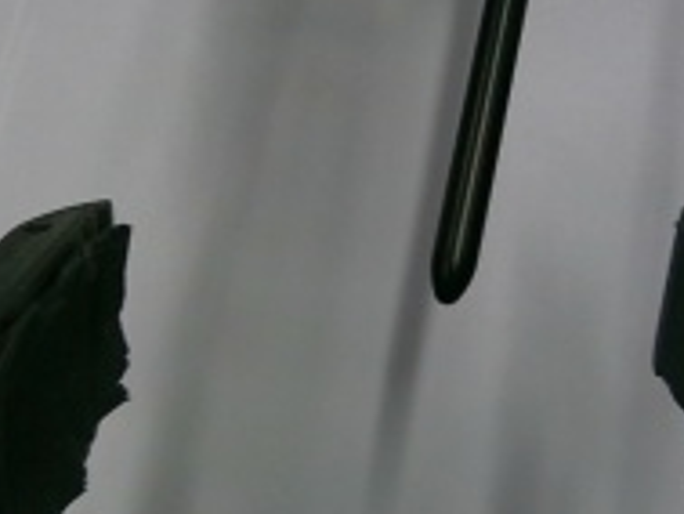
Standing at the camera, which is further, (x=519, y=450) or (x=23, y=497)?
(x=519, y=450)

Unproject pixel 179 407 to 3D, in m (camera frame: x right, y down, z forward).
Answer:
(-0.043, 0.039, 0.204)

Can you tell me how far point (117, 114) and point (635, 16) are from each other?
0.152m

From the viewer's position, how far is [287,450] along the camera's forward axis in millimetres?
193

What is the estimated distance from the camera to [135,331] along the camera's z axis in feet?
0.706

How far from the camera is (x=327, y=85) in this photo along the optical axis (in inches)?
8.80

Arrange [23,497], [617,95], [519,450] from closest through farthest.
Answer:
1. [23,497]
2. [519,450]
3. [617,95]

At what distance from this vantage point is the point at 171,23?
248 millimetres

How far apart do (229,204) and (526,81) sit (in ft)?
0.285

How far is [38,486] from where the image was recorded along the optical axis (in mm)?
77

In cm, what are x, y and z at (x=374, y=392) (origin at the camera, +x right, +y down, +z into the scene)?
(0.8, 3.3, 19.1)

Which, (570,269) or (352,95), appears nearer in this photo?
(570,269)

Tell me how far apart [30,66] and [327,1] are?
0.105 meters

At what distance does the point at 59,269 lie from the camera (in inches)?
3.30

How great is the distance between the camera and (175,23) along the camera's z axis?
248 mm

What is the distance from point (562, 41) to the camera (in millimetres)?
207

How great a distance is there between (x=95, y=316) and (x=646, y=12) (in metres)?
0.170

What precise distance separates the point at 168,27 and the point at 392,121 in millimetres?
85

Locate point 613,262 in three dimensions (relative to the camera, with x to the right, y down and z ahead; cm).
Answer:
(6.3, 0.1, 18.5)

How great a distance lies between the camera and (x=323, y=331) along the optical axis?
0.200m

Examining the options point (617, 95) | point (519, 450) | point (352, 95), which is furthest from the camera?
point (352, 95)

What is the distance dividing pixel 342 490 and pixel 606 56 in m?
0.127

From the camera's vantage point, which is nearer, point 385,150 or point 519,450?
point 519,450
